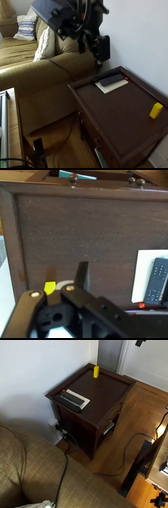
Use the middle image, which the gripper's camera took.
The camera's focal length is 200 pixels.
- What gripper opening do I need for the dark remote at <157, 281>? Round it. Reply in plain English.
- I'd say 5 cm.
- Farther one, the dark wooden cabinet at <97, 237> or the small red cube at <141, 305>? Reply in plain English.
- The small red cube lies farther out.
